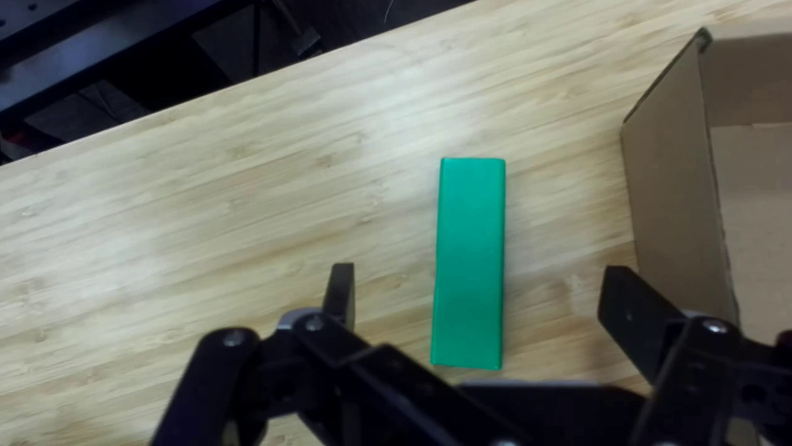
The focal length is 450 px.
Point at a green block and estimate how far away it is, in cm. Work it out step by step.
Location: (471, 206)
Edge pixels: (465, 366), (473, 158)
Apparent span = sqrt((473 - 465)^2 + (366 - 158)^2) = 208 px
True span ≈ 8.9 cm
Distance from the camera = focal length * true span / apparent span = 450 * 8.9 / 208 = 19.3 cm
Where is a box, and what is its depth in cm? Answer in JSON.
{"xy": [705, 279], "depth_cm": 14.6}
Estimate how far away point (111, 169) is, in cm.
24.3
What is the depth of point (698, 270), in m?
0.150
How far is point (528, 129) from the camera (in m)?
0.219
